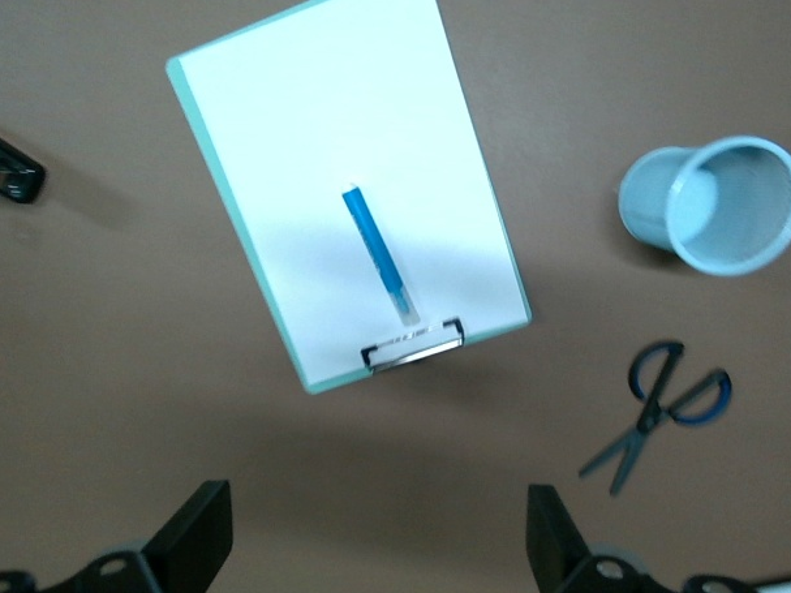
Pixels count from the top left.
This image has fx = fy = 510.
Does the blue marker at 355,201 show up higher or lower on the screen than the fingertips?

The blue marker at 355,201 is higher in the picture.

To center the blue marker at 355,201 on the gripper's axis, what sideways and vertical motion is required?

Go 0.039 m left and 0.123 m up.

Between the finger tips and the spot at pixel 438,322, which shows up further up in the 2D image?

The spot at pixel 438,322 is further up in the 2D image.

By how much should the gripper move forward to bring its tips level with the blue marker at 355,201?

Approx. 0.275 m.

